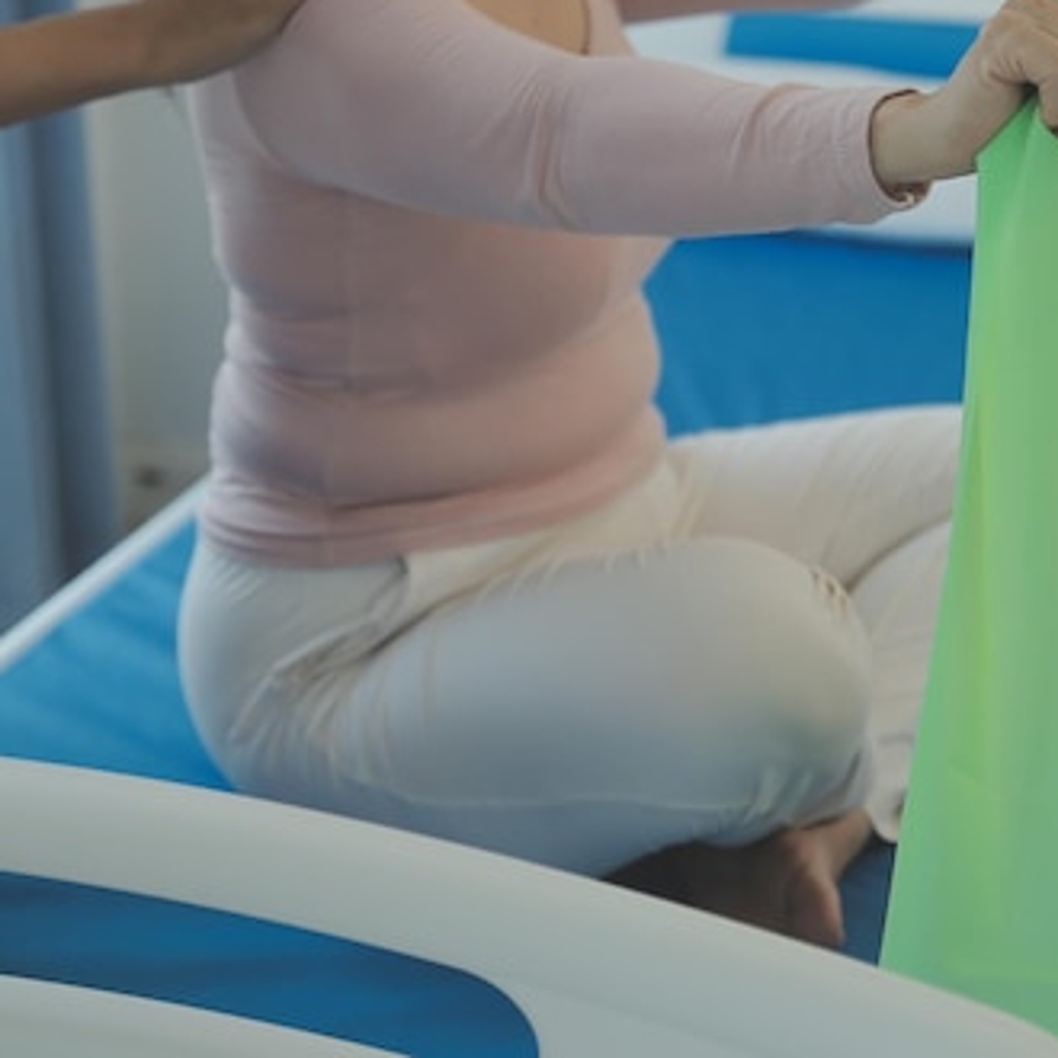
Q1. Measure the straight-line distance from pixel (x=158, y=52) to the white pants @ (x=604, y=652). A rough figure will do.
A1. about 0.5 m

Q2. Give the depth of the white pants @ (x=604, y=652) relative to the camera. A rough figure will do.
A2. about 2.5 m

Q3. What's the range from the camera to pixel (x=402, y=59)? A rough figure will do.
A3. about 2.4 m

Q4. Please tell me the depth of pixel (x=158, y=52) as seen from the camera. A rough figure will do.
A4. about 2.4 m

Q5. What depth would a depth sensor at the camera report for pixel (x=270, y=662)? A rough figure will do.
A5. about 2.6 m

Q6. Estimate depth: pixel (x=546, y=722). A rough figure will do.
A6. about 2.5 m

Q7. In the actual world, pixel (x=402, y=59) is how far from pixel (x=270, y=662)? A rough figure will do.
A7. about 0.5 m

